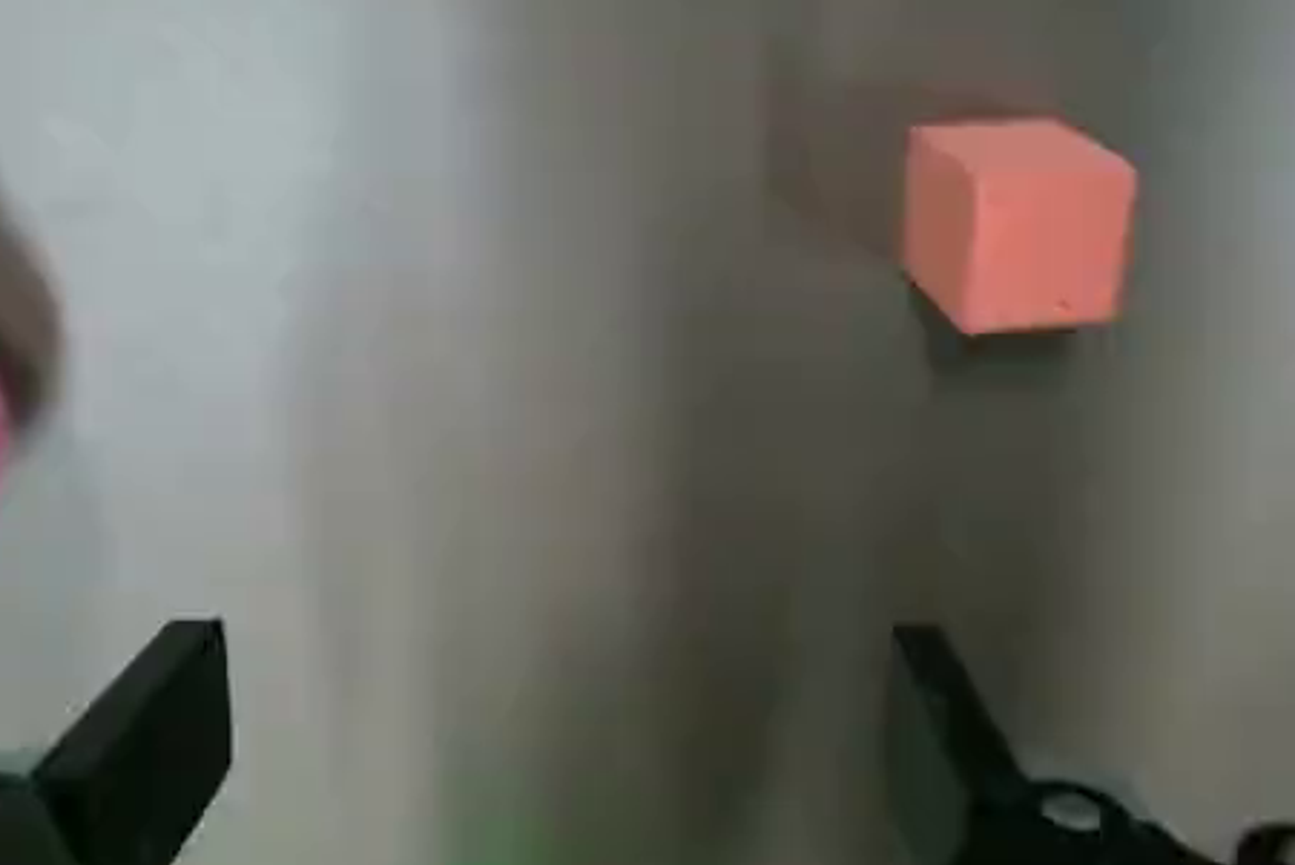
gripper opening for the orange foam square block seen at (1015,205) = 84 millimeters
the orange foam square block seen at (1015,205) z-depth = 392 millimeters
